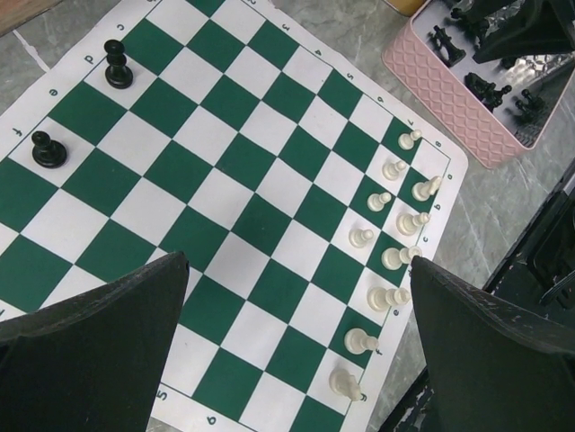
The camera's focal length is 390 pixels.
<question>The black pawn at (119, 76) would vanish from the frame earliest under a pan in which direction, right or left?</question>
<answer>right</answer>
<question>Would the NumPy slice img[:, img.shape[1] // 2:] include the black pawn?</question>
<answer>no</answer>
